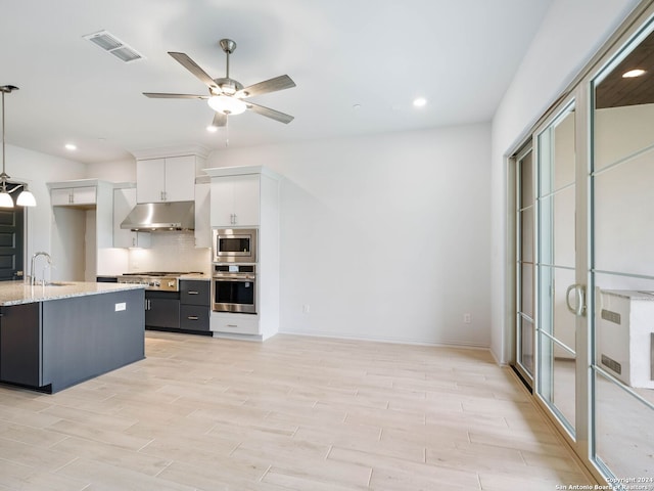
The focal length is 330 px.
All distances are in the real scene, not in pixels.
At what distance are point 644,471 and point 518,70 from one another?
9.88 feet

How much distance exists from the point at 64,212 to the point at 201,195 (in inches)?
111

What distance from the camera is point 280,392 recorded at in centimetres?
293

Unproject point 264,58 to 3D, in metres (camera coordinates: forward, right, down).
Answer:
(2.81, -0.54, -1.59)

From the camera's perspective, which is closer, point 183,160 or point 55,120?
point 55,120

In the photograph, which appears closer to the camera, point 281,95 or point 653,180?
point 653,180

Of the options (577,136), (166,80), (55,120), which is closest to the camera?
(577,136)

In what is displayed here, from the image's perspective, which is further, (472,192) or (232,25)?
(472,192)

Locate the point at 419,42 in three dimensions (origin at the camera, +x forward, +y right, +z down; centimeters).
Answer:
(260, 73, -160)

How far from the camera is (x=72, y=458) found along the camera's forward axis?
6.48ft

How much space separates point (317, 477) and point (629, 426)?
6.30ft

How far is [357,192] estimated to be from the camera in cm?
473

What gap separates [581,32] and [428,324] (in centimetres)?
346

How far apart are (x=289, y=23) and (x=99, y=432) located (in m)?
3.16

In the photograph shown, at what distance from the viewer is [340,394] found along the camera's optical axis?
290 centimetres

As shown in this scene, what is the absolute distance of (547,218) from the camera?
2645mm

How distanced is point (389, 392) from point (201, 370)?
6.37ft

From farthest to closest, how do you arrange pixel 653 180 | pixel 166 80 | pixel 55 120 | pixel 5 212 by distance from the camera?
1. pixel 5 212
2. pixel 55 120
3. pixel 166 80
4. pixel 653 180

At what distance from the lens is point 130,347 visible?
3662 mm

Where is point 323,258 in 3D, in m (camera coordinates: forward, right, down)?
(4.87, -0.05, 0.19)

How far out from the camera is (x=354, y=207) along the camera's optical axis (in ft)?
15.6

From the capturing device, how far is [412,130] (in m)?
4.50

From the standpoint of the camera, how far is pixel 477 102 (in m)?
3.66
